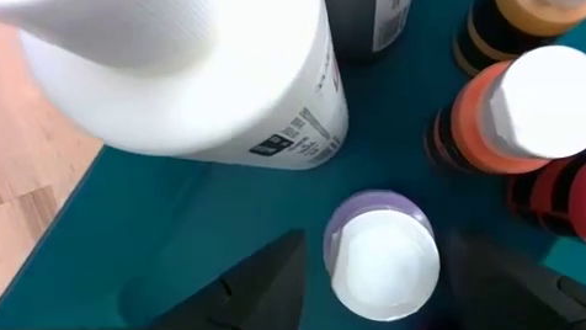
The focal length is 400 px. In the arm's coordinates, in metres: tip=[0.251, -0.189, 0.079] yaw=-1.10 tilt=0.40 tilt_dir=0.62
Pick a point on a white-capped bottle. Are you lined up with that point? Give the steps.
White-capped bottle: pixel (383, 260)
Where the gripper would land: (386, 249)
Gap right in the picture ~ 0.000 m
Gap up in the picture ~ -0.001 m
Picture right, in the arm's axes = (cos(yaw), sin(yaw)) = (cos(-1.10), sin(-1.10)) = (0.454, -0.891)
Picture up, in the arm's axes = (-sin(yaw), cos(yaw)) = (0.891, 0.454)
Move = gap right * picture right + gap up * picture up = 0.000 * (0.454, -0.891) + (-0.001) * (0.891, 0.454) = (-0.001, 0.000) m
New position = tip + move = (0.251, -0.189) + (-0.001, 0.000) = (0.250, -0.189) m
Distance to move = sqrt((-0.001)**2 + 0.000**2) = 0.001 m
Lined up (within 0.02 m)? 0.001 < 0.02, so yes
